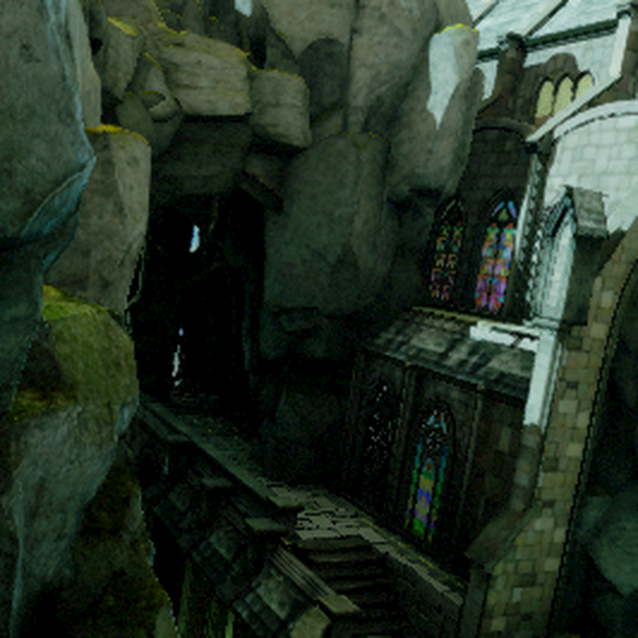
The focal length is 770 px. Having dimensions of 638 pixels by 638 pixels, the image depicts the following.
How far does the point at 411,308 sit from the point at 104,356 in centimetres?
2002

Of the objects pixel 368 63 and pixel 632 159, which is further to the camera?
pixel 368 63

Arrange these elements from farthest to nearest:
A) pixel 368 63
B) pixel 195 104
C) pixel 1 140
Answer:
pixel 368 63 → pixel 195 104 → pixel 1 140

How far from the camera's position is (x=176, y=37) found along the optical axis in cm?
2490

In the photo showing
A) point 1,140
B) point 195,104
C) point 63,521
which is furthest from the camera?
point 195,104

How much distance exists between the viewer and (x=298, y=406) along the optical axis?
2975 cm

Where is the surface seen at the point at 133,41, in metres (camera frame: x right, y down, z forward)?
(-5.51, -8.09, 22.40)

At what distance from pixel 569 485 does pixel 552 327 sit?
4565 millimetres

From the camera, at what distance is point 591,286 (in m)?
20.7

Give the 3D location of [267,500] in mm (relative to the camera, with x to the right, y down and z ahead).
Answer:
(-1771, 5987, 25029)

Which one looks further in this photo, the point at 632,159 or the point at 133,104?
the point at 632,159

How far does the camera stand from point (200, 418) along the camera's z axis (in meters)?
38.4

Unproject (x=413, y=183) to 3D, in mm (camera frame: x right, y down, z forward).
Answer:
(3179, -4677, 27304)

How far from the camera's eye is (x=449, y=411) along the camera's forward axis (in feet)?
80.9

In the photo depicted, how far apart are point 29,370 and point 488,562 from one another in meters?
14.7

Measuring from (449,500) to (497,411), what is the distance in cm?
347

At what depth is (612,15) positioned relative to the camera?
100 ft

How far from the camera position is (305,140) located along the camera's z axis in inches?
1068

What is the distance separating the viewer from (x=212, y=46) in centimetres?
2518

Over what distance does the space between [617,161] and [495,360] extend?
24.3ft

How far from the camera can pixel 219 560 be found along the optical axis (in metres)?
25.7

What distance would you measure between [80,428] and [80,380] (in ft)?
2.28
